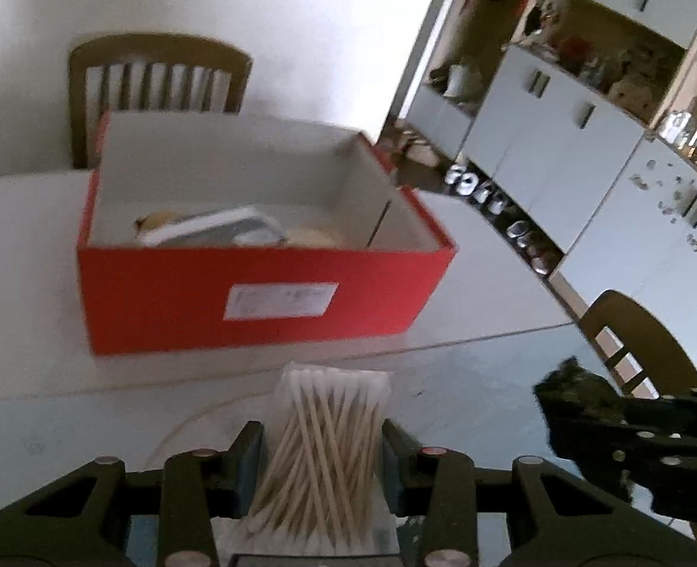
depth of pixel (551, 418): 0.177 m
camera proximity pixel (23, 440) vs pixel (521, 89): Pixel (23, 440)
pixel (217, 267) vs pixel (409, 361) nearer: Pixel (217, 267)
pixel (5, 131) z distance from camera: 0.848 m
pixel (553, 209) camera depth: 2.131 m
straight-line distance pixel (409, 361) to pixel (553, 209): 2.068 m
